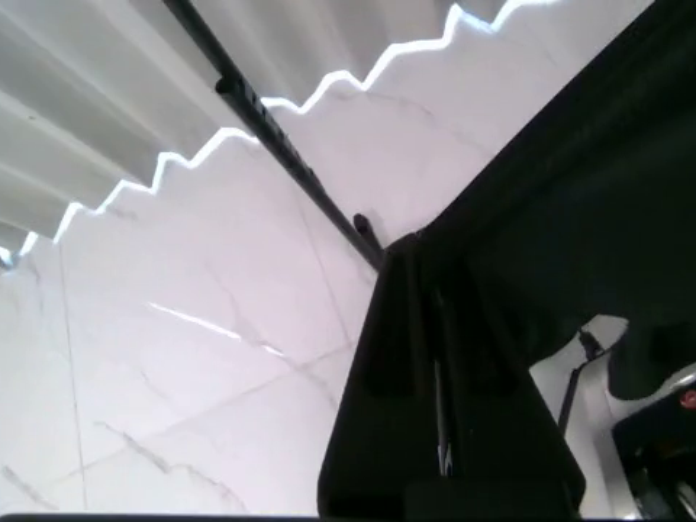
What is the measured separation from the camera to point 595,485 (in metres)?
0.71

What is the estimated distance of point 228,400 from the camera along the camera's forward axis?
3.780ft

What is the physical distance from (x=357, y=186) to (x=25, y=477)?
1.11m

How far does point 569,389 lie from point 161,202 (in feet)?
3.74

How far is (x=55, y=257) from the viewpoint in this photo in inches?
55.11

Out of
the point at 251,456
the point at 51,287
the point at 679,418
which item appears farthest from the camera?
the point at 51,287

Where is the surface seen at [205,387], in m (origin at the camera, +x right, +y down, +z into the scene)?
(-0.347, 0.310, 1.179)

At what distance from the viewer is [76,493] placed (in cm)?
117.2

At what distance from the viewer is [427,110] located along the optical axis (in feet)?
4.14

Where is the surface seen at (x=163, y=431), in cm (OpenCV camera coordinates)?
(-44.4, 41.2, 116.9)

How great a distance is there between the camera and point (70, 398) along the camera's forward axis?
127.3 centimetres

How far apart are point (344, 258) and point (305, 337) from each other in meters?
0.21

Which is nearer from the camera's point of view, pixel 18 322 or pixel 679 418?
pixel 679 418

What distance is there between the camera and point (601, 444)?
712mm

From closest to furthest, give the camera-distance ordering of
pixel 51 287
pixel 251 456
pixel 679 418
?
1. pixel 679 418
2. pixel 251 456
3. pixel 51 287

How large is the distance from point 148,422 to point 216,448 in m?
0.20

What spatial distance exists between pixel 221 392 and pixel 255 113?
2.679 feet

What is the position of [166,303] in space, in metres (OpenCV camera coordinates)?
(-0.482, 0.114, 1.295)

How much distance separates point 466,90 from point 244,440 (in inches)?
41.01

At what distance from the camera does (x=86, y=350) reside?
131.1cm

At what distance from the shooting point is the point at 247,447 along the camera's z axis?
3.600 feet

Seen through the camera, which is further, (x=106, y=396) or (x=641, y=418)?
(x=106, y=396)

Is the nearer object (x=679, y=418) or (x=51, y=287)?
(x=679, y=418)
